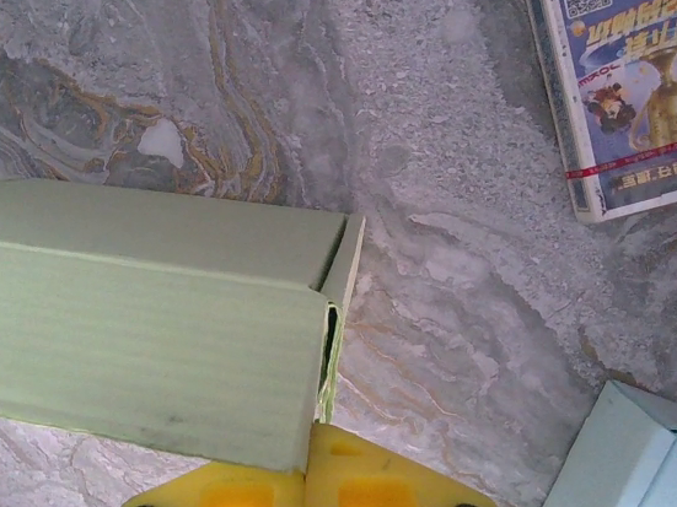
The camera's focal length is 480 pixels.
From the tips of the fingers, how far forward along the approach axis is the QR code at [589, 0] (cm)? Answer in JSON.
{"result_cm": 11.1}
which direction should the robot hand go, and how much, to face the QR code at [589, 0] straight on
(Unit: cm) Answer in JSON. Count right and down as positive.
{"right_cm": 9.5, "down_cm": -8.6}
